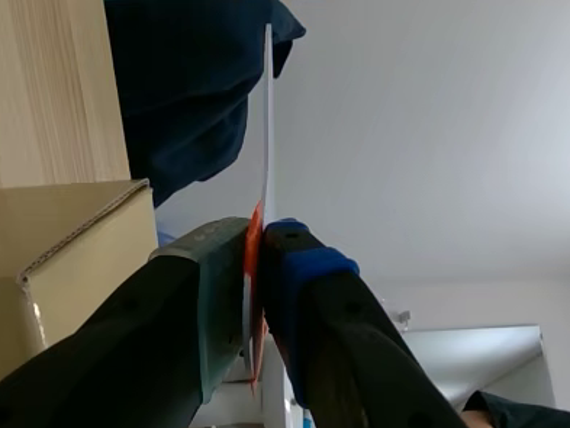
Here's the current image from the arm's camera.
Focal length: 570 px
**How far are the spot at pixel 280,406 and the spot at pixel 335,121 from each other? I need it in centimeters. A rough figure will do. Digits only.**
111

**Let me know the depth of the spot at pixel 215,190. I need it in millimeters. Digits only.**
1757

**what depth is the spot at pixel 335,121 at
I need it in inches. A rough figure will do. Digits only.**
58

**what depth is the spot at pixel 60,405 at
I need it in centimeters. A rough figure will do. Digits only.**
7

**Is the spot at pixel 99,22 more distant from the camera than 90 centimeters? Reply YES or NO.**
NO

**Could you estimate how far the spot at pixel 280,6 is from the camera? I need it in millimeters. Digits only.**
577

